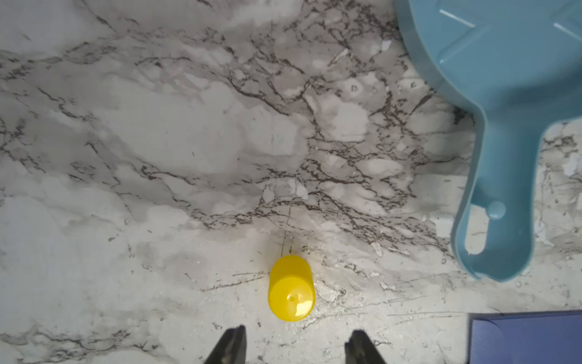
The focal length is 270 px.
Question: Can you tell how far the surface at column 249, row 238 is from the camera? Use centimetres. Answer in JSON.
Answer: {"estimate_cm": 16.3}

Question: Which of the yellow cap near column 291, row 288 or the surface at column 313, row 170 is the shorter distance from the camera? Answer in JSON.
Answer: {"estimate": "yellow cap near column 291, row 288"}

Question: depth from camera for the marble table near column 111, row 151
Use centimetres. Answer in JSON.
Answer: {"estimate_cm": 15.8}

Question: Quick check: how far is the yellow cap near column 291, row 288 from the marble table near column 111, row 151? Use centimetres. Answer in JSON.
Answer: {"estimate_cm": 12.7}

